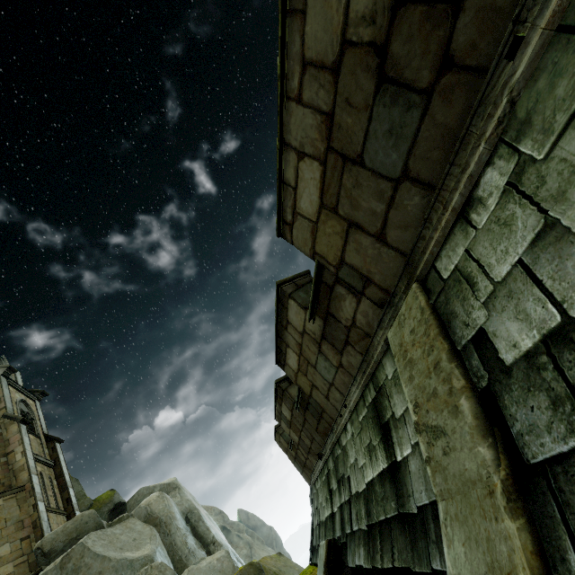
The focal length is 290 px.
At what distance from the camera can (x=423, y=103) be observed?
1.92 m

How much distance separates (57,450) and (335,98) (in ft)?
93.7

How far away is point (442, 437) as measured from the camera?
1.92 metres

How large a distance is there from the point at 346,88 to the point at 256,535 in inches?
3155

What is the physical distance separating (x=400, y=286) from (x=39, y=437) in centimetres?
2833

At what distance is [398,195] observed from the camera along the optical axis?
2.37m

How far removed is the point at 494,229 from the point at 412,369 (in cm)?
127

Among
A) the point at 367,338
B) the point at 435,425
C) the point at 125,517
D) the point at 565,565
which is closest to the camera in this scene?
the point at 565,565

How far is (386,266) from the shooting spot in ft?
9.18

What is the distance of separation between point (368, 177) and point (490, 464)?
2152 mm

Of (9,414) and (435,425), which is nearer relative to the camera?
(435,425)

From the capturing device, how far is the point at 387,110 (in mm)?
2113

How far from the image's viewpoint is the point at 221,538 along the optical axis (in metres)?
20.2

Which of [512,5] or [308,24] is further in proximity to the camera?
[308,24]

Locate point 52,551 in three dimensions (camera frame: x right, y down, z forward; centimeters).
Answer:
(-1120, 1258, 1371)

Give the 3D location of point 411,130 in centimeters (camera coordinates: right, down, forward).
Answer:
(89, -112, 205)

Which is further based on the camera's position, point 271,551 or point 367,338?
point 271,551

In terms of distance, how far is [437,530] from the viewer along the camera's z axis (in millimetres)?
2018

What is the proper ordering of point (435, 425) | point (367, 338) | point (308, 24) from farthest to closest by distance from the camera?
point (367, 338) > point (308, 24) > point (435, 425)

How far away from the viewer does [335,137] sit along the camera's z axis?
2.57 m

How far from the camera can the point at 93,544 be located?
1324 centimetres

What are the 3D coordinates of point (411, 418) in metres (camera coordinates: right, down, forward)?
(1.02, 1.07, 2.36)

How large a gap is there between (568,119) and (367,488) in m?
4.11
